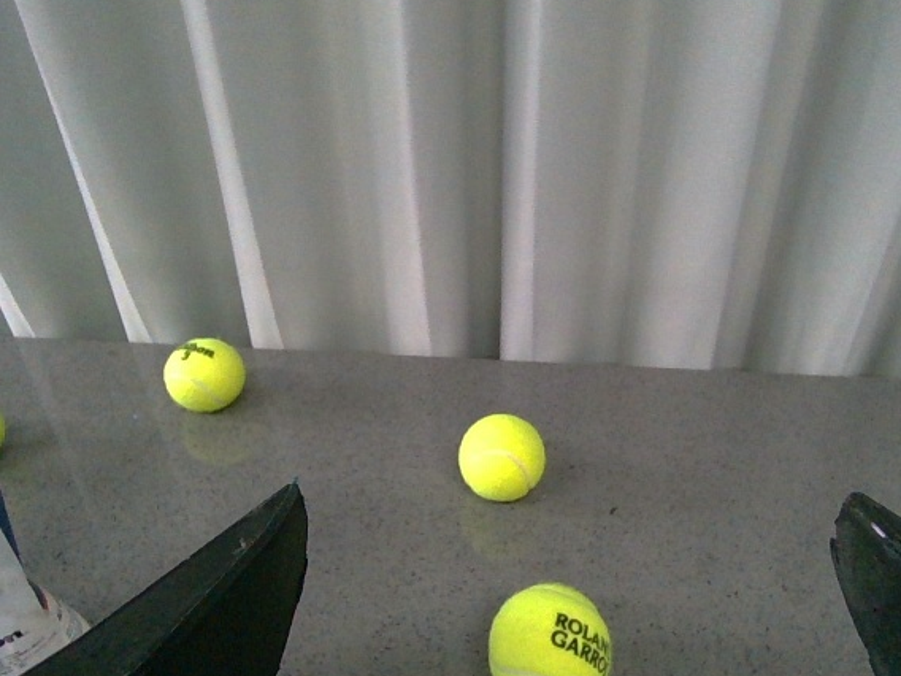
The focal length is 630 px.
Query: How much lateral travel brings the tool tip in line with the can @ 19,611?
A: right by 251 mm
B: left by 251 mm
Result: B
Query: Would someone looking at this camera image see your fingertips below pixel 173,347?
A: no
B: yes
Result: B
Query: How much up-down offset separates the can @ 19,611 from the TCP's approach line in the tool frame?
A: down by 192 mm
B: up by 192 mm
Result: A
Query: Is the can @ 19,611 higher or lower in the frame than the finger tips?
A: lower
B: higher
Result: A
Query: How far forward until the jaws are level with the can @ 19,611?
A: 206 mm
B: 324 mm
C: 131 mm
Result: C
